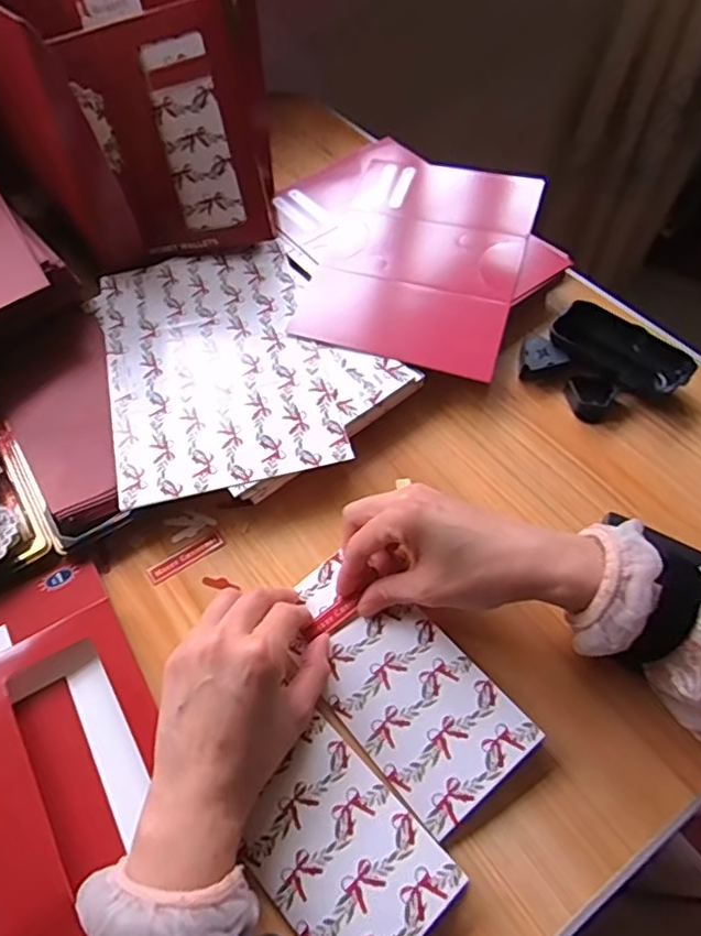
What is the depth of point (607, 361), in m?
0.510
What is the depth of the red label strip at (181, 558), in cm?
47.2
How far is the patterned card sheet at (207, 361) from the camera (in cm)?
53.6
